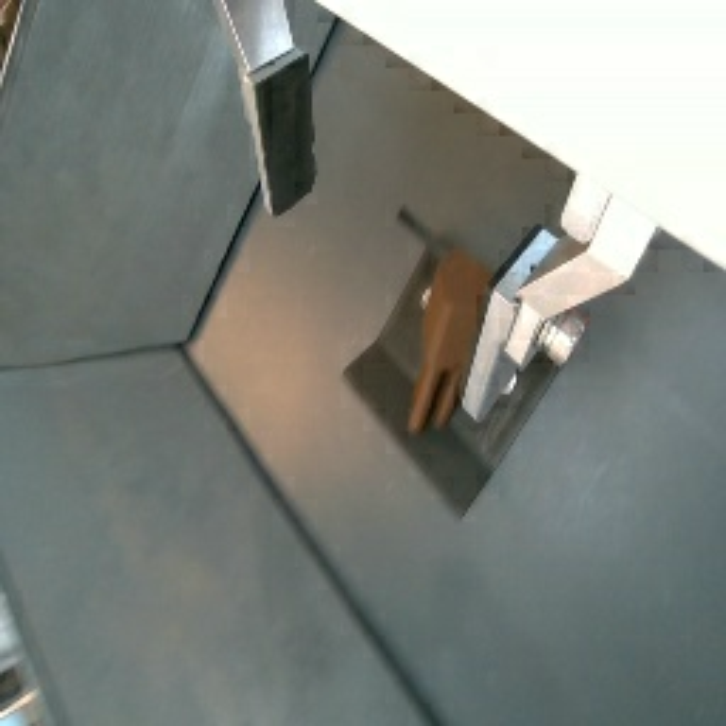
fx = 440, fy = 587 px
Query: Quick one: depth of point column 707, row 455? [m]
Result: 0.271 m
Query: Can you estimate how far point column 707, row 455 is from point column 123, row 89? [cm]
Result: 48.6 cm
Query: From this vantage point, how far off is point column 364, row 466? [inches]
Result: 14.8 in
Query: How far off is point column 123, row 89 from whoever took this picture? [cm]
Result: 38.0 cm
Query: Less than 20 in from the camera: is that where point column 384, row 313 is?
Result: yep
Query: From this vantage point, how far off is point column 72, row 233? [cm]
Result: 41.4 cm
